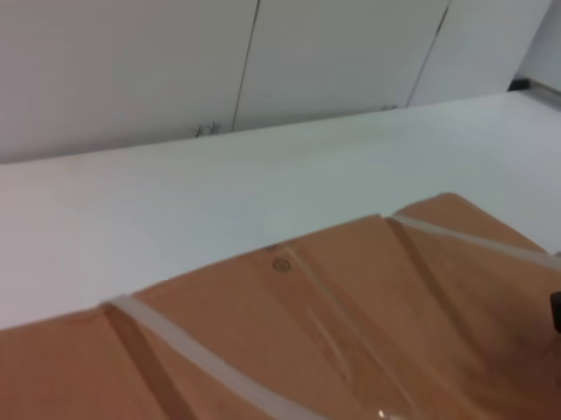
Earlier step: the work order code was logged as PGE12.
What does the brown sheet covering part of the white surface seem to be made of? Brown paper or thin cardboard
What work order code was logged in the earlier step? PGE12
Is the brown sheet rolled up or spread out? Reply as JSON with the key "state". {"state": "spread out"}
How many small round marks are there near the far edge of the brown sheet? There is one small round mark.
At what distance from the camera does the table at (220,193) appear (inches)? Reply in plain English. Around 26.3 inches.
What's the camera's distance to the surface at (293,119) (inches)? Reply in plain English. Roughly 35.6 inches.
